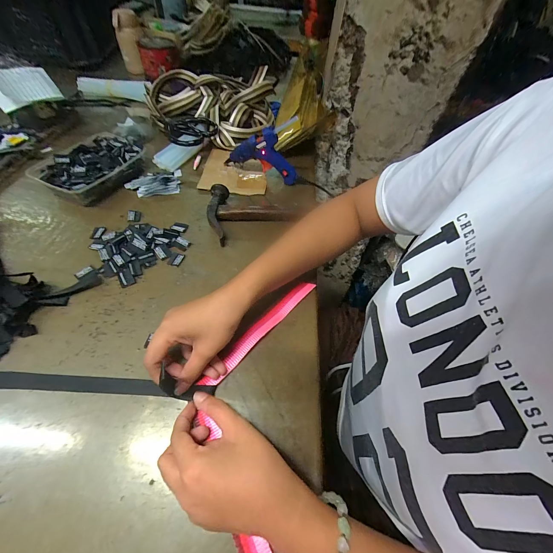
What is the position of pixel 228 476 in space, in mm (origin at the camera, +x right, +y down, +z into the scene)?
(-36, 152, 196)

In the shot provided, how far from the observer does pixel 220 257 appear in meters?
0.400

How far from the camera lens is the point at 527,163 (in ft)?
0.587

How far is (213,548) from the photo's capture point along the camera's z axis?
21.3 cm

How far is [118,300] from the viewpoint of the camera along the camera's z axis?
0.342 m

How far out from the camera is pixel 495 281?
0.165m

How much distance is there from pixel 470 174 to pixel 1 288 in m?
0.513

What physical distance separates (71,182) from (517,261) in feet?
1.892

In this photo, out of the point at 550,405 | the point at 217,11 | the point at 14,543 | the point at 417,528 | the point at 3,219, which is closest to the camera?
the point at 550,405

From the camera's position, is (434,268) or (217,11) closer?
(434,268)

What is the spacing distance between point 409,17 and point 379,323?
447 millimetres

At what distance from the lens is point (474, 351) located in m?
0.172

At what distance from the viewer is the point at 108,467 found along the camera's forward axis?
0.796 feet

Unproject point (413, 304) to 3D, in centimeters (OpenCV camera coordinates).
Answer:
(11.5, 2.3, 21.7)

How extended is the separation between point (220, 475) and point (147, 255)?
30.1 centimetres

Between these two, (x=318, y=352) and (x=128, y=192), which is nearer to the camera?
(x=318, y=352)

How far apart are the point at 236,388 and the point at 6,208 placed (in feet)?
1.588

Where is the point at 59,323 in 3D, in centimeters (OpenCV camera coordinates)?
(-26.8, 5.7, 31.8)

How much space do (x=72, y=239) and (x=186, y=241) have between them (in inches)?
6.82

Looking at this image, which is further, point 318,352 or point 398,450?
point 318,352

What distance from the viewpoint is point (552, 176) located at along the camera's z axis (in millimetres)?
164

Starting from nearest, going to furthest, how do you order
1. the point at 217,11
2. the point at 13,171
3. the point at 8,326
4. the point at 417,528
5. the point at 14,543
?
the point at 417,528
the point at 14,543
the point at 8,326
the point at 13,171
the point at 217,11

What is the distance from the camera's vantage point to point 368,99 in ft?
1.485
